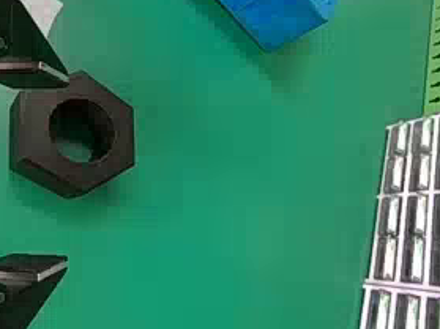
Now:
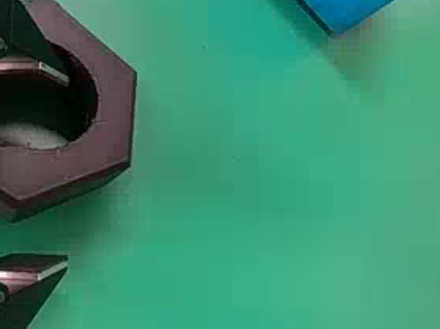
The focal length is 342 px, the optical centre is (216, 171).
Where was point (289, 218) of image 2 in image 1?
[225, 187]
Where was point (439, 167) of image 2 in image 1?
[342, 149]
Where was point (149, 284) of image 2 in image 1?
[135, 228]
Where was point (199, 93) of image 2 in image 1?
[165, 104]
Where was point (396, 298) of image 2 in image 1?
[298, 240]
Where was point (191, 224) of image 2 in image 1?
[160, 192]
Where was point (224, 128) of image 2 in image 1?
[182, 128]
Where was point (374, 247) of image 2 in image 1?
[284, 207]
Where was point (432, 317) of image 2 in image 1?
[323, 253]
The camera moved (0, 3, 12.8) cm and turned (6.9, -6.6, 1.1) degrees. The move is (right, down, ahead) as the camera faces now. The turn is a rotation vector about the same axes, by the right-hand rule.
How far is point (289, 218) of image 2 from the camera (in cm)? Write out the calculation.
Match in image 1: (225, 187)
Lens distortion: small
Without the rotation = (225, 187) rotated by (-6.9, 6.6, -1.1) degrees = (266, 229)
Parallax in x = 266 − 289 = -23 px
Pixels from centre = 266 − 216 = 50 px
Depth = (focal length × move right − pixels from centre × move ahead) ÷ parallax = (342 × 0 − 50 × 12.8) ÷ (-23) = (0 − 640) ÷ (-23) = -640 ÷ (-23) = 27.8 cm
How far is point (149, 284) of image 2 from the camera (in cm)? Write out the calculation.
Match in image 1: (135, 228)
Lens distortion: small
Without the rotation = (135, 228) rotated by (-6.9, 6.6, -1.1) degrees = (176, 271)
Parallax in x = 176 − 149 = 27 px
Pixels from centre = 176 − 216 = -40 px
Depth = (focal length × move right − pixels from centre × move ahead) ÷ parallax = (342 × 0 − (-40) × 12.8) ÷ 27 = (0 − (-512)) ÷ 27 = 512 ÷ 27 = 19.0 cm
